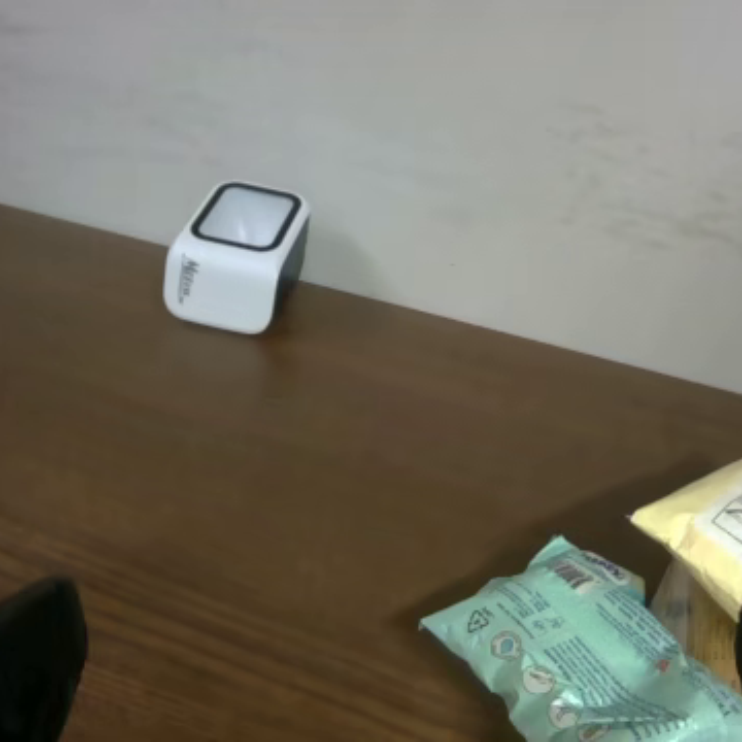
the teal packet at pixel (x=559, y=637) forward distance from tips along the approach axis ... 12.3 centimetres
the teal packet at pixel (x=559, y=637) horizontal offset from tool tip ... 5.8 centimetres to the right
